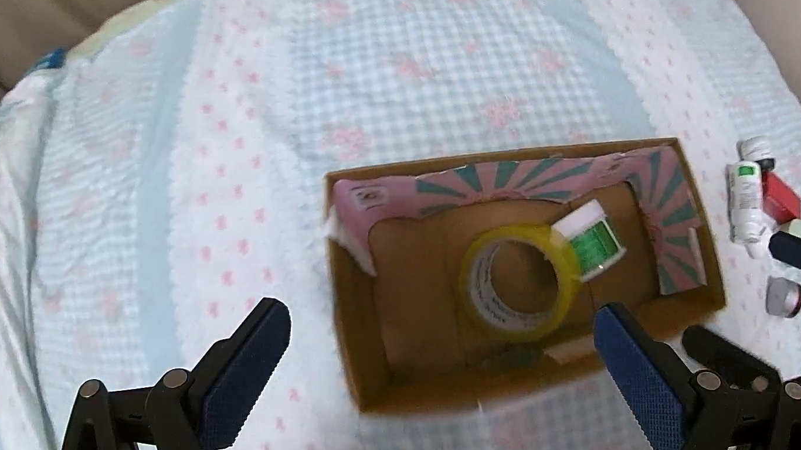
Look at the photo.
Width-wise, the yellow tape roll at pixel 523,327 comes in at 9.5 centimetres.
A string stretched from the yellow tape roll at pixel 523,327 to the cardboard box at pixel 415,353 would measure 9.8 centimetres.
